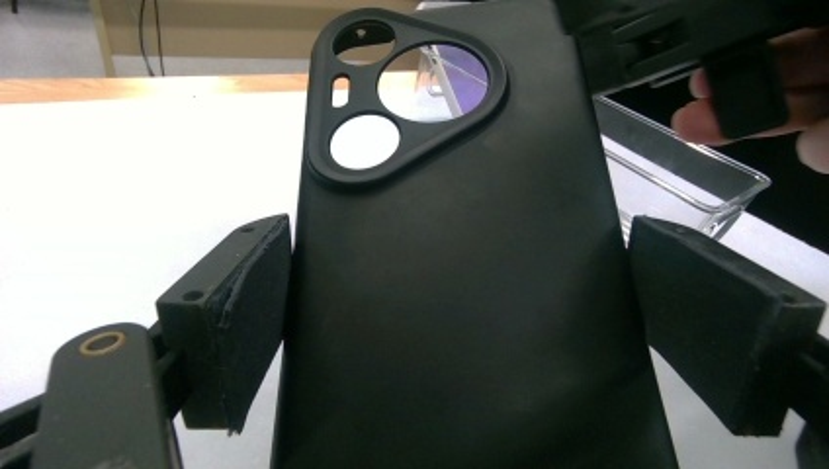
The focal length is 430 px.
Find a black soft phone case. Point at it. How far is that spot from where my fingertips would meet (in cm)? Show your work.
Where the fingertips would meet: at (452, 242), depth ≈ 11.2 cm
Black soft phone case: at (468, 362), depth ≈ 7.8 cm
Forward = object depth − fingertip depth = 7.8 − 11.2 = -3.4 cm
Right of the fingertips ≈ 0.0 cm
Down from the fingertips ≈ 2.1 cm
Distance = √(forward² + right² + down²) = √((-3.4)² + 0.0² + 2.1²) = 4.0 cm
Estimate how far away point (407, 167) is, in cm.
9.0
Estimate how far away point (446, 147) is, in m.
0.09
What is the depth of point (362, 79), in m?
0.10
